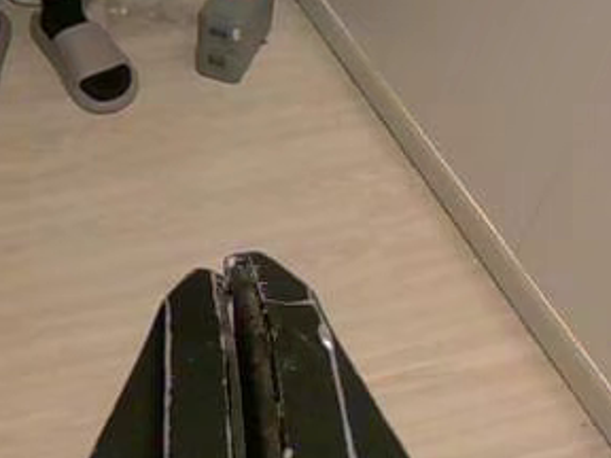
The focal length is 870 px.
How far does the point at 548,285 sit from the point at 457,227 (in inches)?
7.27

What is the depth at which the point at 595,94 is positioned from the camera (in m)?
0.92

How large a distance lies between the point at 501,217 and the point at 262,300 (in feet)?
3.45

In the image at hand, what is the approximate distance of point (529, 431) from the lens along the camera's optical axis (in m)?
1.03

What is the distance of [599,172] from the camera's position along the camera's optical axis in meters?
0.94

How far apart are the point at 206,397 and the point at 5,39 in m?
1.38

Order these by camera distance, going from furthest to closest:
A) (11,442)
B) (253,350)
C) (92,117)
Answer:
1. (92,117)
2. (11,442)
3. (253,350)

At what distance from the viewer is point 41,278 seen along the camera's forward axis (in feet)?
3.52

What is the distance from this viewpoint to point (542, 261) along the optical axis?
1.06 metres

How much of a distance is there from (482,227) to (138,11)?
2.269ft

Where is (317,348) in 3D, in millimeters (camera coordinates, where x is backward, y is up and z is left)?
(-85, -11, -1)

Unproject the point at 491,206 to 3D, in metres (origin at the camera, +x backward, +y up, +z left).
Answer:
(-1.129, 0.028, -0.225)

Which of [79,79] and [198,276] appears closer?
[198,276]

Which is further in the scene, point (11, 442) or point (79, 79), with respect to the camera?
point (79, 79)

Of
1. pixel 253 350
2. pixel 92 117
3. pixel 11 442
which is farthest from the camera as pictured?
pixel 92 117

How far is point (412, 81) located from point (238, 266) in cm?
116.2

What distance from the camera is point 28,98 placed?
1286 millimetres

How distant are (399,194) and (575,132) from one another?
329 millimetres

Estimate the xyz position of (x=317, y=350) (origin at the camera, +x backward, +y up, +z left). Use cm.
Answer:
(-8.5, -1.2, -0.1)

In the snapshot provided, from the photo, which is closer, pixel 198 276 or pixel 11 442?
pixel 198 276

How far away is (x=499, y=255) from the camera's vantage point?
113.4 cm

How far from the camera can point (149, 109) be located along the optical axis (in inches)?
51.25

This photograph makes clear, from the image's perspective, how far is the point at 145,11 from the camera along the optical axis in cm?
145.5
